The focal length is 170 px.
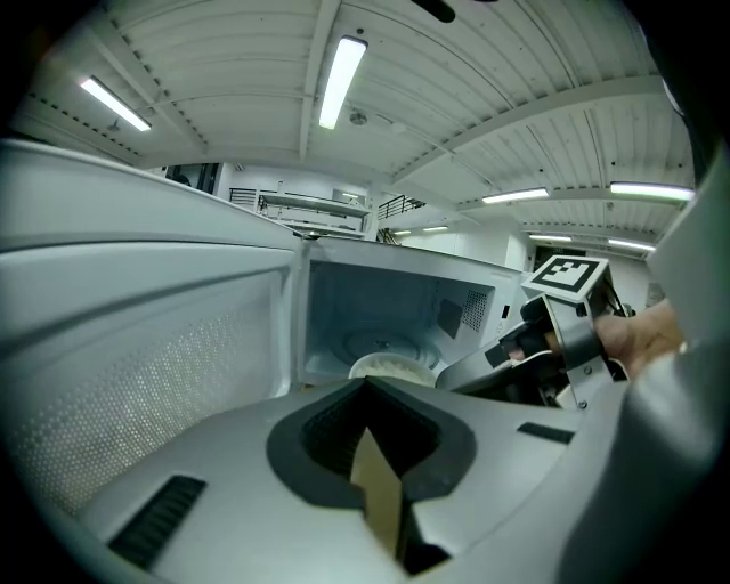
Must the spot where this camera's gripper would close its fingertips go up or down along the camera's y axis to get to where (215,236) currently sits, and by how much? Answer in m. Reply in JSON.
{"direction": "up", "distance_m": 0.081}

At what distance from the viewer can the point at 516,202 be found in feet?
9.348

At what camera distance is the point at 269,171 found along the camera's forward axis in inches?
162.51

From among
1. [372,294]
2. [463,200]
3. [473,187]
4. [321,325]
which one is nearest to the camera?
[321,325]

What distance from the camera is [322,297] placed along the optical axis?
0.430 meters

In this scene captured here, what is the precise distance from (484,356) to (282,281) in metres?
0.211

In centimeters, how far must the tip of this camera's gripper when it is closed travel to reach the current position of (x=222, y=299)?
10.7

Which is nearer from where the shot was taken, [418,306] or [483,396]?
[483,396]

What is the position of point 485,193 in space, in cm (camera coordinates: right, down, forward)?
(266.0, -217.2, 305.2)

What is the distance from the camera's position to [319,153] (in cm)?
268.6

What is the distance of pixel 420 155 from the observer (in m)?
2.460

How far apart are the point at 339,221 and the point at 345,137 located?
5.053 ft

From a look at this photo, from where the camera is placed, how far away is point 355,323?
48.6cm

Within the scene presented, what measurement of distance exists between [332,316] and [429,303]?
0.284 metres

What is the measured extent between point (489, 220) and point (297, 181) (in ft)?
18.209

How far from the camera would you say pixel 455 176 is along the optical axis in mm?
2761

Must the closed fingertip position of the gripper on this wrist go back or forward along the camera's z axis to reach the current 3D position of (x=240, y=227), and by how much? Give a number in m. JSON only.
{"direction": "back", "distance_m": 0.022}

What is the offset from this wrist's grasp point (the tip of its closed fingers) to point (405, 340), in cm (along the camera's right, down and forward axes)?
(9.7, 7.2, 31.7)

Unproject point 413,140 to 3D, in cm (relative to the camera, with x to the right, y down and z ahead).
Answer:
(74.4, -230.3, 208.7)

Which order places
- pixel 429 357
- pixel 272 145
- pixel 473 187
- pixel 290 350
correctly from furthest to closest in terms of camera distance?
pixel 473 187 → pixel 272 145 → pixel 429 357 → pixel 290 350

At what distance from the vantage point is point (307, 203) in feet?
8.651

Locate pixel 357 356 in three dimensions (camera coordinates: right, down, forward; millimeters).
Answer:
(-14, 130, 332)

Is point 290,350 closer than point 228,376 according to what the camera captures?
No

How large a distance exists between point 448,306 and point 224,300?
41.3 centimetres

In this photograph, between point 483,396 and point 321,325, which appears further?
point 321,325

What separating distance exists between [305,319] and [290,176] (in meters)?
5.447

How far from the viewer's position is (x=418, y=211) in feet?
15.752
